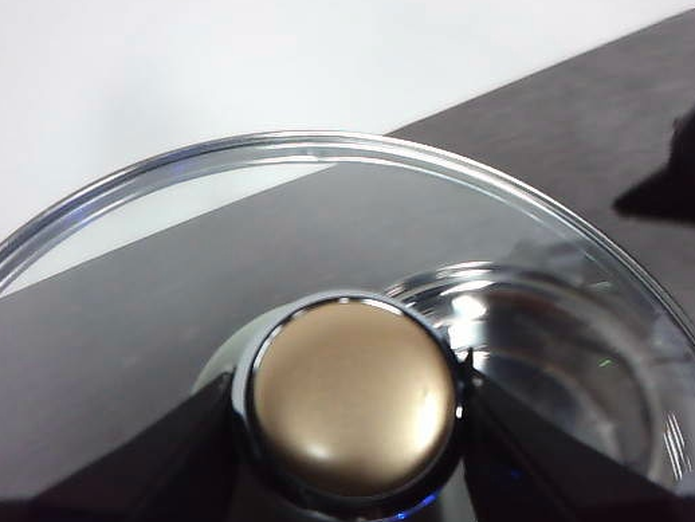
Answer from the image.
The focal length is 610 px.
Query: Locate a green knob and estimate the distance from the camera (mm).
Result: Not in frame
